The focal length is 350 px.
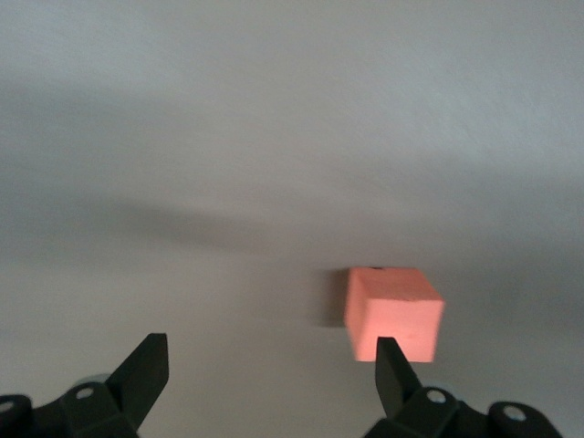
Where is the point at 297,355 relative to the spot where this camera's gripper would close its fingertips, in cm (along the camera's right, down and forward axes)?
(1.2, 6.8, 18.3)

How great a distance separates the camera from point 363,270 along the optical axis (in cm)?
31.3

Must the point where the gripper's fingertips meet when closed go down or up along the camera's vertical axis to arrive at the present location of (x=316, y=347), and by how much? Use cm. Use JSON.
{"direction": "down", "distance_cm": 5.9}

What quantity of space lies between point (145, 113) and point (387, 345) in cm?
24.4

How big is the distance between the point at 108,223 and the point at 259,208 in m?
0.13

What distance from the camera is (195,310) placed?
1.074 ft

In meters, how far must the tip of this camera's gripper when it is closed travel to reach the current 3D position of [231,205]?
0.16

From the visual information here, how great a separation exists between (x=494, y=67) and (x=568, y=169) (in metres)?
0.11

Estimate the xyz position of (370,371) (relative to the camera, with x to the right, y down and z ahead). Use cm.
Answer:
(7.6, 15.0, 35.6)

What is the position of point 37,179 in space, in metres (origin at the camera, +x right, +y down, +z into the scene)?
(-0.210, -0.036, 0.286)

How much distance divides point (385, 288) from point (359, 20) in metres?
0.20

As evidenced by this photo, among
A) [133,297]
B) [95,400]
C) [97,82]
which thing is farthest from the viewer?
[133,297]

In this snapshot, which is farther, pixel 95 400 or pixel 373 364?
pixel 373 364

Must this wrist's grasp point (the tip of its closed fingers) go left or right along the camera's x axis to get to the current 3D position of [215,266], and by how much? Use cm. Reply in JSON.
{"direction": "left", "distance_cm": 6.0}

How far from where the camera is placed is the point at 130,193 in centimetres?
29.3

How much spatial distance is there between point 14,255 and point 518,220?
445 mm

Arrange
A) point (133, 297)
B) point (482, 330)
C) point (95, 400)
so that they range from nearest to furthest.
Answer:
point (95, 400) < point (133, 297) < point (482, 330)

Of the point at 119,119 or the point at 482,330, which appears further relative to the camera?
the point at 482,330

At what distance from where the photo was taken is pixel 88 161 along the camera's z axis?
284 millimetres

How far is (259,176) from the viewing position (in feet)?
0.96

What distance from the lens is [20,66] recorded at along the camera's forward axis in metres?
0.26

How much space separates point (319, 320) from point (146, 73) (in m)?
0.26

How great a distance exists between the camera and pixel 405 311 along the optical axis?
0.26m

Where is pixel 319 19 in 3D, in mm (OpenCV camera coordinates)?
(19, -151, 261)

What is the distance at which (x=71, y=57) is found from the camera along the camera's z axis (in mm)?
261

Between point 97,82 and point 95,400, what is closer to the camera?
point 95,400

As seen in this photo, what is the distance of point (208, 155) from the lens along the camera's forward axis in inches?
11.29
